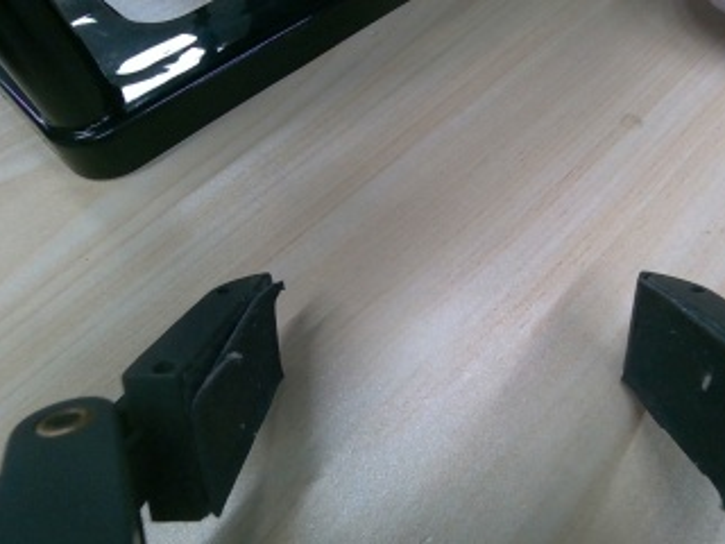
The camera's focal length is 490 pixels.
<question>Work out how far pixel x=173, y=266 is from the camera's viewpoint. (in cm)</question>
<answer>I'd estimate 12.2 cm.</answer>
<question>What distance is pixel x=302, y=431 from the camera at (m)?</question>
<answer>That's 0.101 m.</answer>
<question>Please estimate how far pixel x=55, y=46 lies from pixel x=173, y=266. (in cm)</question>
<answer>Straight line: 5.3 cm.</answer>
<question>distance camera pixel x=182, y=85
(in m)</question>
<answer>Close to 0.134 m.</answer>
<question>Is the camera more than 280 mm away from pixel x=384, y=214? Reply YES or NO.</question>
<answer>NO</answer>
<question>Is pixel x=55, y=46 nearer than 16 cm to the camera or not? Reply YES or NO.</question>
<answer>YES</answer>
